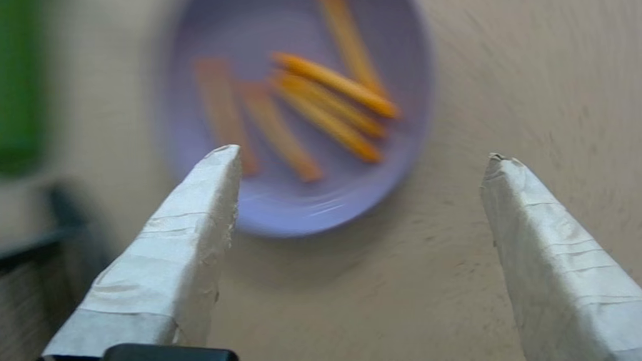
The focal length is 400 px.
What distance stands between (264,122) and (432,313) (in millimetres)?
199

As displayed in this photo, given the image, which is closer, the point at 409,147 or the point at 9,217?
the point at 409,147

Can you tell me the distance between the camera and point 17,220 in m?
0.436

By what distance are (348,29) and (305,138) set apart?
3.44 inches

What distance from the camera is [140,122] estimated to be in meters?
0.379

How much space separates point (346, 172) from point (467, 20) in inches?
5.24

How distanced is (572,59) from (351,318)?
0.244 metres

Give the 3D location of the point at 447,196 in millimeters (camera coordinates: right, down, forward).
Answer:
(91, 12, 289)

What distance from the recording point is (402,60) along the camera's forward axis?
0.278m

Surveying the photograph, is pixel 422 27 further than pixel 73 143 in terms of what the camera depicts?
No

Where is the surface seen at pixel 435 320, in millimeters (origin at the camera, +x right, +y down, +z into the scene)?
(87, 107, 302)

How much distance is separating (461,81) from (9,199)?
47.4 centimetres

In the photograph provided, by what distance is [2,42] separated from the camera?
39.6cm

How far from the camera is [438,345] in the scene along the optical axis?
11.94 inches

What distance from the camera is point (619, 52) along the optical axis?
0.243m

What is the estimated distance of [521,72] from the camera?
26.1 cm

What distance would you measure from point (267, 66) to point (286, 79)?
19mm

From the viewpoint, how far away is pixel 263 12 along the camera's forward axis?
0.307 meters

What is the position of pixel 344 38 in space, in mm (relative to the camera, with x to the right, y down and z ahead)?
(17, -104, 294)

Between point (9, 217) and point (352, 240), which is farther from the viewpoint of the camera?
point (9, 217)

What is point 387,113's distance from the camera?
0.284 metres
